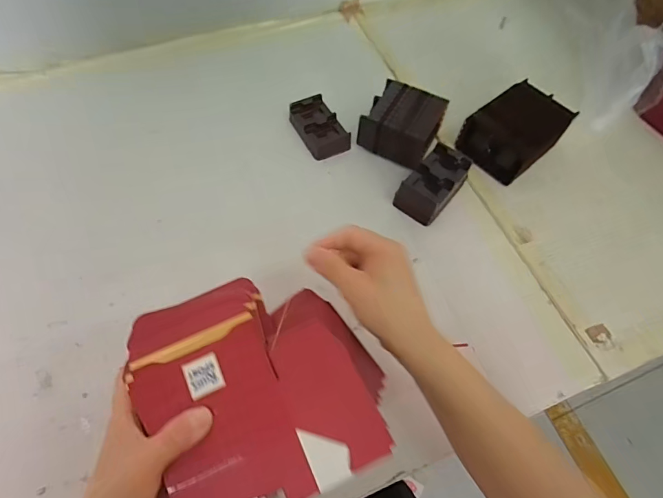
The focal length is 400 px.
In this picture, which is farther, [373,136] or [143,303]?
[373,136]

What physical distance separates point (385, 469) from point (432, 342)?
14.8 cm

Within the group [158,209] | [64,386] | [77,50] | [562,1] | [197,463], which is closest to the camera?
[197,463]

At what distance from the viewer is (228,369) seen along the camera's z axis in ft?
0.962

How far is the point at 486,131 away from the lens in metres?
0.535

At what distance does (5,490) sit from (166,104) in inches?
21.68

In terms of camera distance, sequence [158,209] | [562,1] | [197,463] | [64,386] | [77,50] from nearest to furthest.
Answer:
[197,463]
[64,386]
[158,209]
[77,50]
[562,1]

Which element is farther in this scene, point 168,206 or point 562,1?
point 562,1

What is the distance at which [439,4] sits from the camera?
76.5cm

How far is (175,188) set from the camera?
0.533 metres

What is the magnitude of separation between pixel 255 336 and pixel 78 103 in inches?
21.02

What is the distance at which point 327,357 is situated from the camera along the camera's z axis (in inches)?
11.89

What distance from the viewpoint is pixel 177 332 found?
0.304 m

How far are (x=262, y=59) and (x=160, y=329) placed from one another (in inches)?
21.75

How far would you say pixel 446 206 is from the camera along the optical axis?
1.702ft

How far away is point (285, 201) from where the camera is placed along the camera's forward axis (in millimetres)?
520

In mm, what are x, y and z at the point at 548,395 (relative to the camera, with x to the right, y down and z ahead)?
(223, 151, 409)

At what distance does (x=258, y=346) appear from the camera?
301mm

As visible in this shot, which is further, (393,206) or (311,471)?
(393,206)

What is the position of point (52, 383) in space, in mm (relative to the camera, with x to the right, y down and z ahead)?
(-274, 132, 392)

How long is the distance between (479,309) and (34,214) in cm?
54.2

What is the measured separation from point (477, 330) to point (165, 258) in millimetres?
366

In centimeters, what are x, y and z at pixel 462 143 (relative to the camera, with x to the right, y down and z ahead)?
(18.9, -15.2, 57.4)
